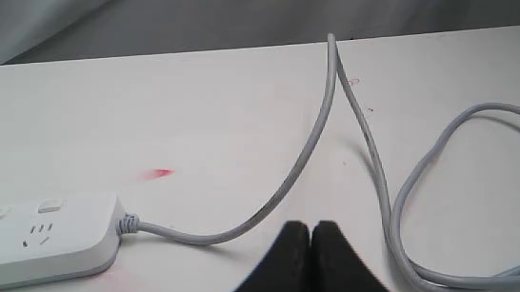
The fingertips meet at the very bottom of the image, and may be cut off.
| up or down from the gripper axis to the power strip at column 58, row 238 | Down. |
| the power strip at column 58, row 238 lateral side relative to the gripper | Left. |
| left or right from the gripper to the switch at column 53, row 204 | Left. |
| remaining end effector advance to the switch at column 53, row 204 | 23 cm. |
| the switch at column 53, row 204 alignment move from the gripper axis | Left: 19 cm, down: 10 cm. |
